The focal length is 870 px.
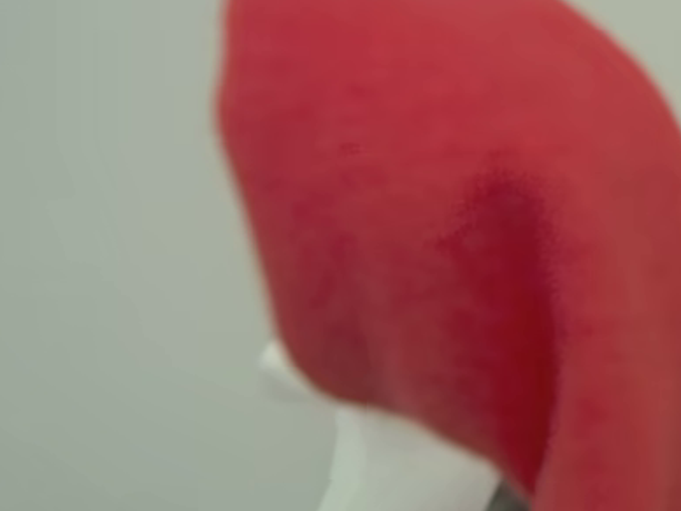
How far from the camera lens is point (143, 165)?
0.490 meters

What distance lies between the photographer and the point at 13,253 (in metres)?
0.516

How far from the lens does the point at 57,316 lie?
0.520m

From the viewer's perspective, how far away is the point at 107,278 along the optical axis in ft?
1.671

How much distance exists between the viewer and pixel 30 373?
1.738 feet

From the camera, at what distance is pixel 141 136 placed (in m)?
0.485

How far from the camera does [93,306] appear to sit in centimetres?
51.5

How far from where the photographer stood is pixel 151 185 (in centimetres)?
49.2
